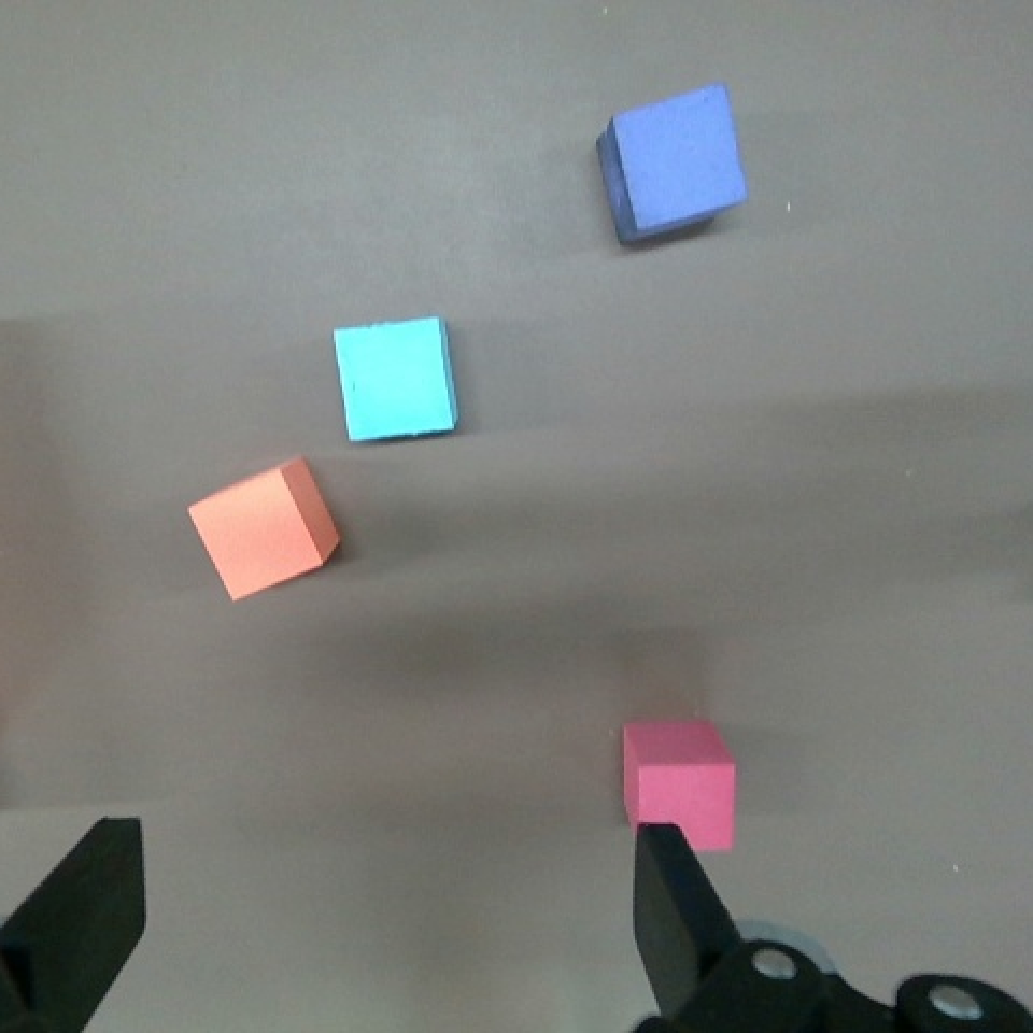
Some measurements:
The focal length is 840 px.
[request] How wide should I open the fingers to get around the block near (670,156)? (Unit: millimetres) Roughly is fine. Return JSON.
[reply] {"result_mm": 71}
